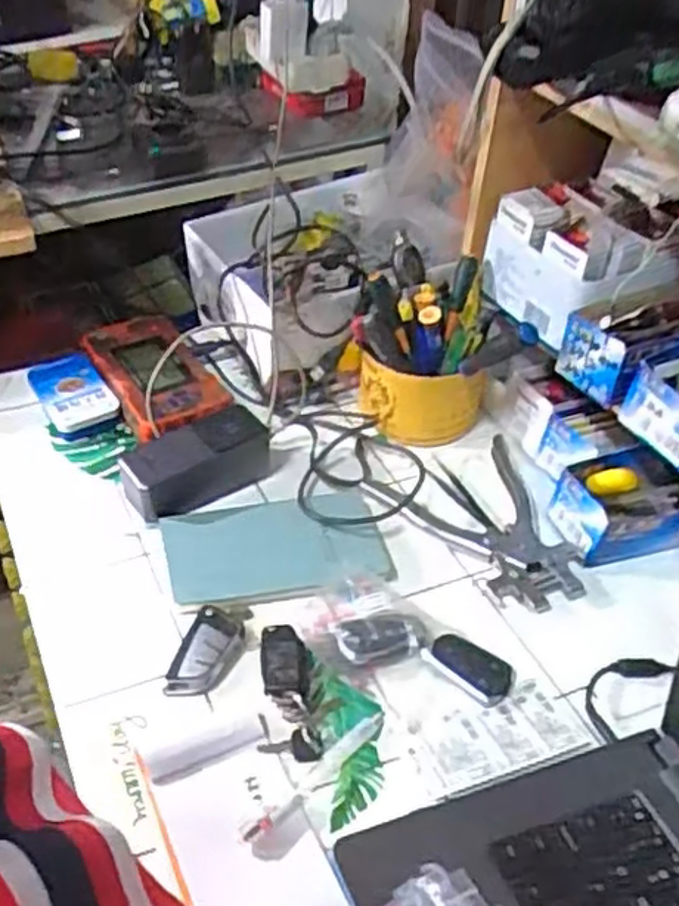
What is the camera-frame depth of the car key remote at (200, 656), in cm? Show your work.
Edges: (222, 608), (180, 696)
Actual size across the view ≈ 7.2 cm
Size in pixels = √((222 - 180)² + (696 - 608)²) = 98 px
Focal length ≈ 870 px
Depth = focal length · actual size / size in pixels = 870 · 7.2 / 98 = 63.9 cm
